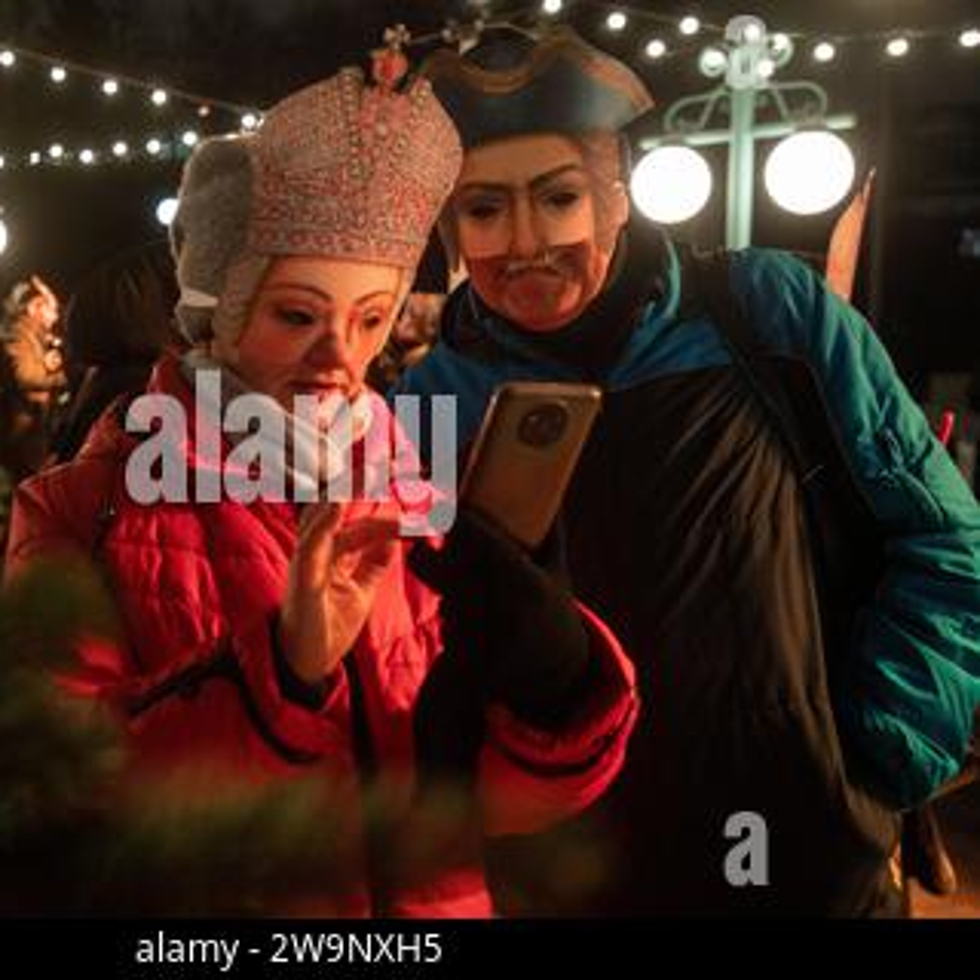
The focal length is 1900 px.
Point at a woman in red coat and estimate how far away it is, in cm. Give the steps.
Position in the image: (316, 568)
Edge pixels: (225, 139), (421, 911)
Size in the image = sqrt((421 - 225)^2 + (911 - 139)^2) = 796 px
Physical size ≈ 82.4 cm
Depth = focal length * physical size / size in the image = 1900 * 82.4 / 796 = 196.7 cm
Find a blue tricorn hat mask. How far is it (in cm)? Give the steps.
Position in the image: (534, 87)
Edge pixels: (424, 75), (647, 90)
Size in the image = sqrt((647 - 424)^2 + (90 - 75)^2) = 224 px
Physical size ≈ 27.6 cm
Depth = focal length * physical size / size in the image = 1900 * 27.6 / 224 = 234.1 cm
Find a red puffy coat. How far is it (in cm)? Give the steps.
Position in the image: (246, 705)
Edge pixels: (19, 497), (552, 822)
Size in the image = sqrt((552 - 19)^2 + (822 - 497)^2) = 624 px
Physical size ≈ 64.0 cm
Depth = focal length * physical size / size in the image = 1900 * 64.0 / 624 = 194.9 cm
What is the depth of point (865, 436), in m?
2.256
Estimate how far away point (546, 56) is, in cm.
233.3
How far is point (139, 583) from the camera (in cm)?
194.6
